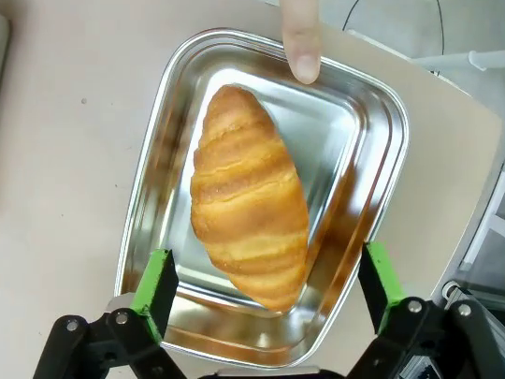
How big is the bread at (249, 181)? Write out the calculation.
Real size ≈ 12.3 cm
Opposite edges: (249, 93), (249, 297)
Size in pixels = 297 − 93 = 204 px
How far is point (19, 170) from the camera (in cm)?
21.6
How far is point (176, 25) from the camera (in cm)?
19.8
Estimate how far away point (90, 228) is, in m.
0.23
